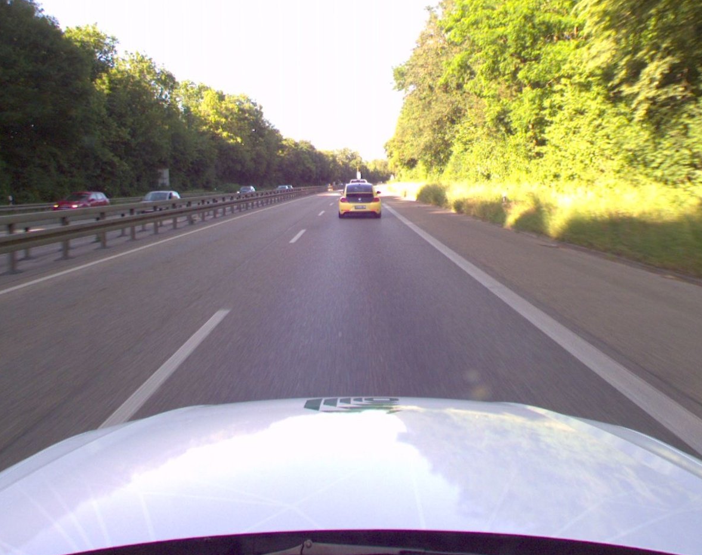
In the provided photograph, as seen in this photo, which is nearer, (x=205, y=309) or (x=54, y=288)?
(x=205, y=309)

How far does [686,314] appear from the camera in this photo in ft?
21.9

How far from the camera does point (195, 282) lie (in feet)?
29.8

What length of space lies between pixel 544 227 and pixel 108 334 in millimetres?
12436

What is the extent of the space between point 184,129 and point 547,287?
72.3 m

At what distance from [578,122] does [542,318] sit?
54.5 ft

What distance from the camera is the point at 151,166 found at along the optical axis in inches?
2834

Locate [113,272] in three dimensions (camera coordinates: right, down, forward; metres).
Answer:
(-4.15, -0.13, 10.18)

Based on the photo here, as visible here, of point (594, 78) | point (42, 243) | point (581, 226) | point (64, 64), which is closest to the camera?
point (42, 243)

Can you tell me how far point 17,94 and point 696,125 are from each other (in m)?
35.6

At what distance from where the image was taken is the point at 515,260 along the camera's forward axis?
36.0 ft

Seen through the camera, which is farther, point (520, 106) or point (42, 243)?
point (520, 106)

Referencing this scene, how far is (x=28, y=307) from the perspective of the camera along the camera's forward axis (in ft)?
24.3

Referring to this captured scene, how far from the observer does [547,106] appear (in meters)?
23.4

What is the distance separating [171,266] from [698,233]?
9032mm

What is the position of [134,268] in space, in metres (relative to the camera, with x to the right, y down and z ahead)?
(-3.96, -0.20, 10.64)

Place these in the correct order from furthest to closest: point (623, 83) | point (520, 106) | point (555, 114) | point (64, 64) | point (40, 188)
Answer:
point (40, 188)
point (64, 64)
point (520, 106)
point (555, 114)
point (623, 83)

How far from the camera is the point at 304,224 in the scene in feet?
67.1

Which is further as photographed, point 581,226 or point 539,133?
point 539,133

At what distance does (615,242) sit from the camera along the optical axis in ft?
38.0

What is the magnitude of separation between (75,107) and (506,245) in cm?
3348

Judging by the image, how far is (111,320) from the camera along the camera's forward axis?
668cm

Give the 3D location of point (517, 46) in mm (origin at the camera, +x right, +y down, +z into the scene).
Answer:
(7213, -9861, 23834)
